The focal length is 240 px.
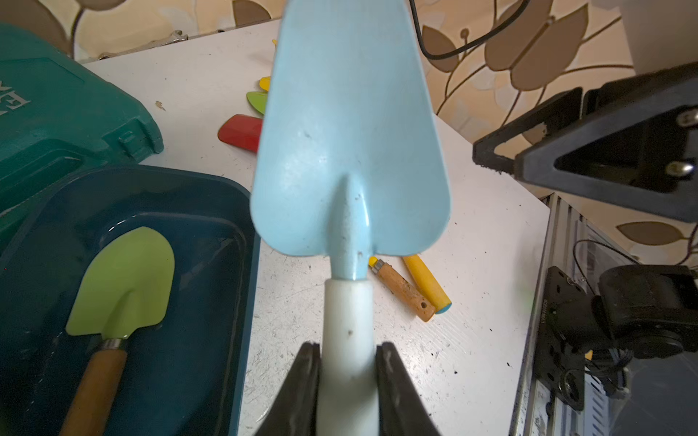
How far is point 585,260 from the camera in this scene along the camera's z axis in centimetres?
48.8

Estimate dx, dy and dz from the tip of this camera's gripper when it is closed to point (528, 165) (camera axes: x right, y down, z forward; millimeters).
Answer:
(94, -76, 32)

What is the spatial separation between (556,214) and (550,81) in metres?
0.258

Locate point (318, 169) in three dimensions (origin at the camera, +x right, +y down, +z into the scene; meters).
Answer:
(-0.012, -0.017, 0.095)

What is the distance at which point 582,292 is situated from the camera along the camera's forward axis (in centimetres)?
42.6

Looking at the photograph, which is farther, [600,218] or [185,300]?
[600,218]

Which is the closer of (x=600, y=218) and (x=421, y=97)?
(x=421, y=97)

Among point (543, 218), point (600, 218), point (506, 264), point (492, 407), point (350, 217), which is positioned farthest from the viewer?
point (600, 218)

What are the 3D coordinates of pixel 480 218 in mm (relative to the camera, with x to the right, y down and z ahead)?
(242, 2, 447)

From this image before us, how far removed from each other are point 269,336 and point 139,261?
0.478 ft

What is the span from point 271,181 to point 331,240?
0.103 feet

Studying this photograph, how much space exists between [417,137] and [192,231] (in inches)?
10.81

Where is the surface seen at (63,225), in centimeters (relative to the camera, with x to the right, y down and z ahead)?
(-24.3, 0.6, 20.7)

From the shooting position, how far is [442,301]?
0.300 m

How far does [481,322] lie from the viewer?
344 millimetres

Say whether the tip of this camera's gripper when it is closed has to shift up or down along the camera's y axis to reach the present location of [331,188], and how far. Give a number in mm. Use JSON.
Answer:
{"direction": "up", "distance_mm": 61}

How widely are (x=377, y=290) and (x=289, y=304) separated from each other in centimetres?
11.3

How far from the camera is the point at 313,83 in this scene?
0.093 meters

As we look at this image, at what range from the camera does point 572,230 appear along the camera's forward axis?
1.724ft

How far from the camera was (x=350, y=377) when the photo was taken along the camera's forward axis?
0.247ft

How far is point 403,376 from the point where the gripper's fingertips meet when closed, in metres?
0.028

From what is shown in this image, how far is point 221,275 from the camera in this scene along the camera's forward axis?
0.865 ft

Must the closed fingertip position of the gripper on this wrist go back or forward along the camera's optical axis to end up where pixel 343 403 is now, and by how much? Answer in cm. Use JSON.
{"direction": "back", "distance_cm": 2.2}

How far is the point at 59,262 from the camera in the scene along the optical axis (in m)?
0.206

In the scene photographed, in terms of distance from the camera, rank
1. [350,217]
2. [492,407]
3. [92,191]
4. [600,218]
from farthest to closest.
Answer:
[600,218] → [492,407] → [92,191] → [350,217]

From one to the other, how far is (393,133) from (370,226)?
0.035 metres

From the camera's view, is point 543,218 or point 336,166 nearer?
point 336,166
